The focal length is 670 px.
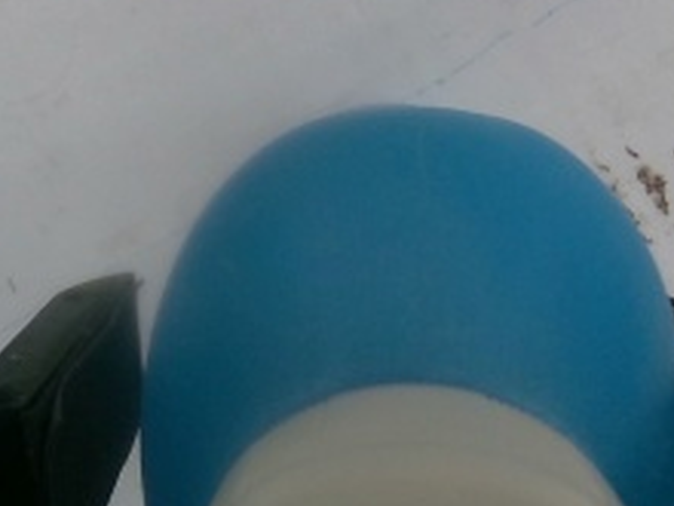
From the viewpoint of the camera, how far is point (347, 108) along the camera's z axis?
214 millimetres

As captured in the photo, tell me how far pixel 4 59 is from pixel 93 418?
17.4 centimetres

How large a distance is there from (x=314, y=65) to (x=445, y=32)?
0.04 meters

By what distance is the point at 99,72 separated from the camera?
214 millimetres

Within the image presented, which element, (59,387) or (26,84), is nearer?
(59,387)

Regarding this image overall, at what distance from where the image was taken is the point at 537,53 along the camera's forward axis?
0.684ft

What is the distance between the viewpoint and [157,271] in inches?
8.90

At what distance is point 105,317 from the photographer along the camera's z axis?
0.09 m

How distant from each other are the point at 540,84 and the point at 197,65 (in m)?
0.11

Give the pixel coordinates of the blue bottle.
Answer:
[408,351]

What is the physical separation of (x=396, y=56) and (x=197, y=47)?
6.3 cm

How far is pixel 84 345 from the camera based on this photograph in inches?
3.32

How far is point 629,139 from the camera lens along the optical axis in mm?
212

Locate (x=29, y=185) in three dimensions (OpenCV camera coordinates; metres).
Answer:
(-0.106, -0.023, 0.222)

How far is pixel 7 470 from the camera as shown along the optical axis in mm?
70

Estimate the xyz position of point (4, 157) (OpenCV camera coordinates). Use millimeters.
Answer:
(-114, -33, 221)

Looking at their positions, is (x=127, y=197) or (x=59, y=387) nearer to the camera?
(x=59, y=387)
